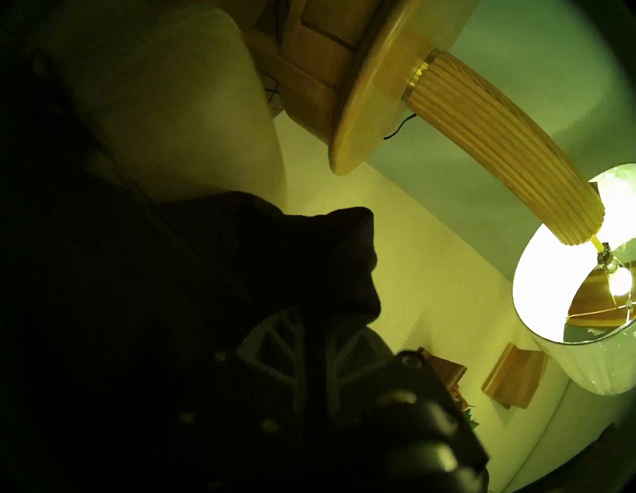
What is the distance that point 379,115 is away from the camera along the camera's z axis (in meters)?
0.35

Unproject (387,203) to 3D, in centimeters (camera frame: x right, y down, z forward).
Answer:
(37.6, -21.9, 125.4)

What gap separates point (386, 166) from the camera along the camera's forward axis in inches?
47.90

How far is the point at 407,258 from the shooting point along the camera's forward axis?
1.20m

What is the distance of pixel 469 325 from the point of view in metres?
1.16

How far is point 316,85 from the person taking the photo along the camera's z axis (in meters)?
0.28

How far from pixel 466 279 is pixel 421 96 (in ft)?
3.69

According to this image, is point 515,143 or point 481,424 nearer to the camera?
point 515,143

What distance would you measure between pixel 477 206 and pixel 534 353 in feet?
2.69

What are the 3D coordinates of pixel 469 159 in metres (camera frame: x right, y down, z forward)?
(0.586, -0.328, 0.860)

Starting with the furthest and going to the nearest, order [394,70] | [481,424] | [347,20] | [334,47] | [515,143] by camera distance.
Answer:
[481,424] → [515,143] → [394,70] → [334,47] → [347,20]

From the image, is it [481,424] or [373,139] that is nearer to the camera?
[373,139]

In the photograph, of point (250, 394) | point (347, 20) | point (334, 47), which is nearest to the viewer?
point (250, 394)

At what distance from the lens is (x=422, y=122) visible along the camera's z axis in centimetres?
87.3

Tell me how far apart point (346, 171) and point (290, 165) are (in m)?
0.86

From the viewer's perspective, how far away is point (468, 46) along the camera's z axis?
21.03 inches

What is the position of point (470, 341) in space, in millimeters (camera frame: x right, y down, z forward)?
(787, 495, 1144)

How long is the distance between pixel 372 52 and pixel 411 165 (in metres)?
0.99

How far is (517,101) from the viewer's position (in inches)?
21.89

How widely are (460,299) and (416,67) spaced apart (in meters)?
1.17

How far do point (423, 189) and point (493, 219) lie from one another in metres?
0.34

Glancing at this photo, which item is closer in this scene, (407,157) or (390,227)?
(407,157)

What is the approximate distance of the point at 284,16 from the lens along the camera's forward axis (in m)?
0.79
